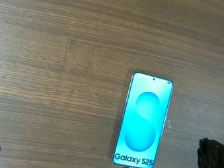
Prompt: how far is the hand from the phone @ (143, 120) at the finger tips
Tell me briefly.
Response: Looks like 25.0 centimeters.

